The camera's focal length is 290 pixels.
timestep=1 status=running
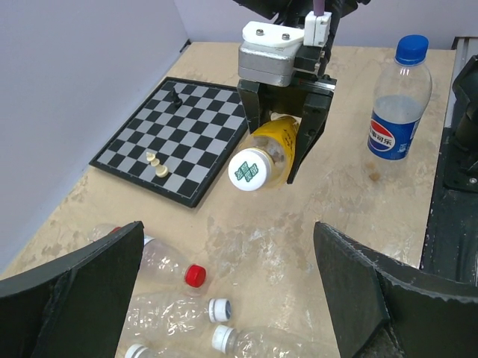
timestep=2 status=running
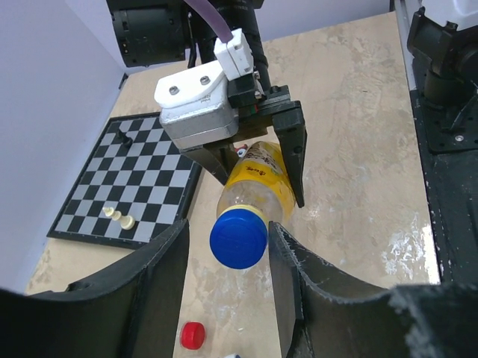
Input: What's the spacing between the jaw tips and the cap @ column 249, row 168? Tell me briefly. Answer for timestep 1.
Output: It measures 7.0 centimetres.
